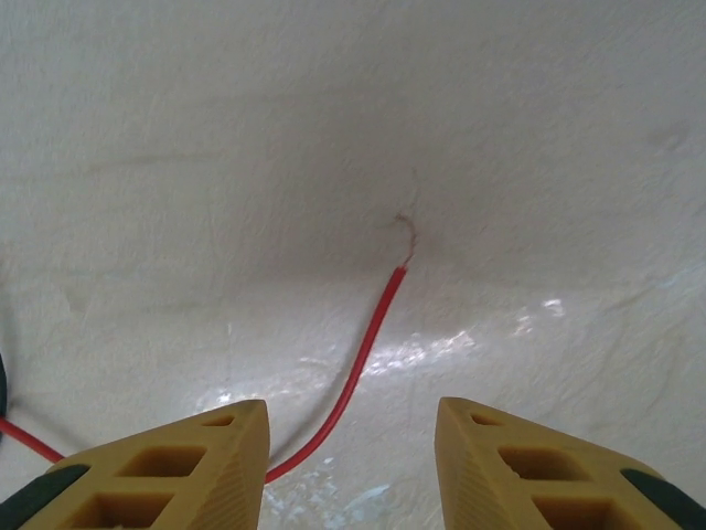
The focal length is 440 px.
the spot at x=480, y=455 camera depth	0.07 metres
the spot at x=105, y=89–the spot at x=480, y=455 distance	0.13 metres
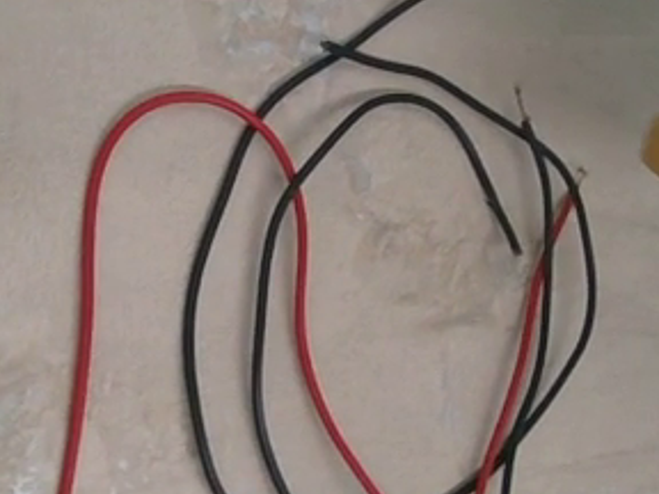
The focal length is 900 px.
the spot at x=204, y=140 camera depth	0.26 metres
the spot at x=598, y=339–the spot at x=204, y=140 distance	0.19 metres
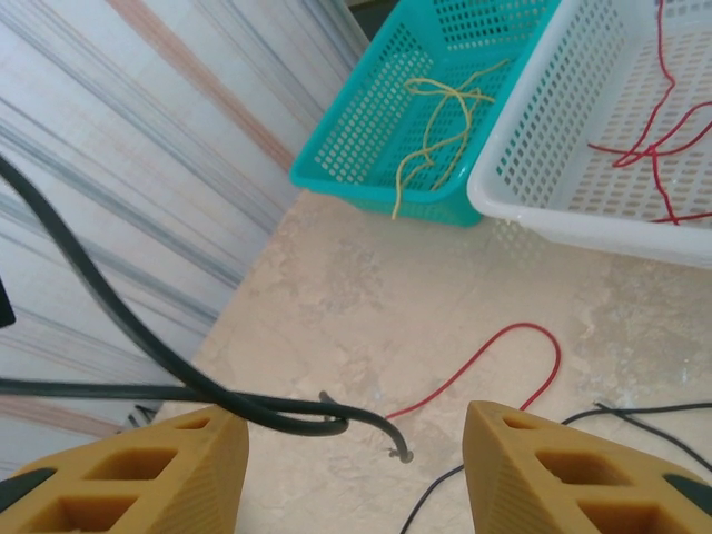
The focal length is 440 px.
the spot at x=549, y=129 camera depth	0.42 metres
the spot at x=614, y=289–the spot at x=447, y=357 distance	0.16 metres
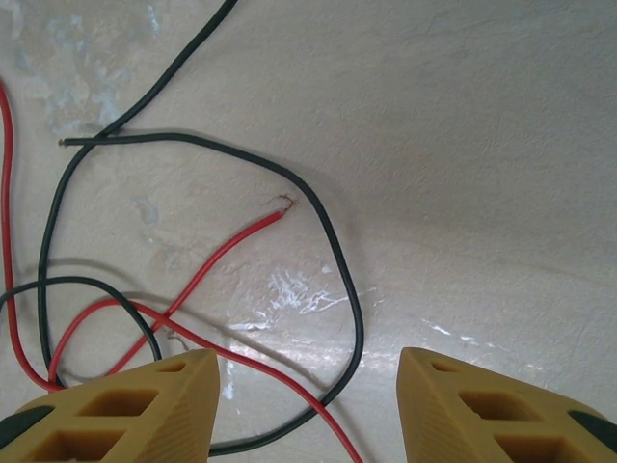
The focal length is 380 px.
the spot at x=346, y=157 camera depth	0.14 metres
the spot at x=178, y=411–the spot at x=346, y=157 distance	0.10 metres
